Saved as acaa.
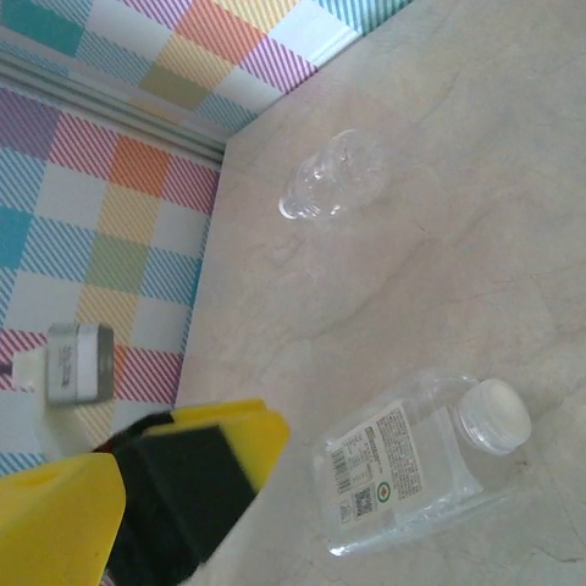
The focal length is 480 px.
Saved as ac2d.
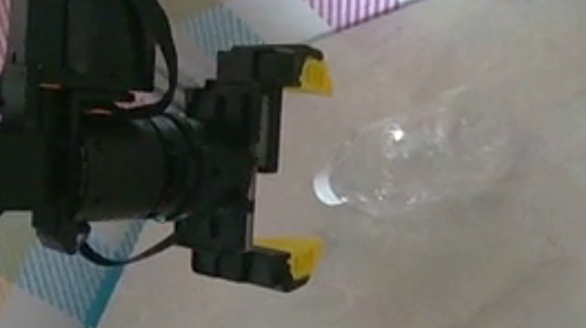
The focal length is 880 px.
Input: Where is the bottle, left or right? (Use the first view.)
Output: right
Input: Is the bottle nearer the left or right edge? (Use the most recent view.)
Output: right
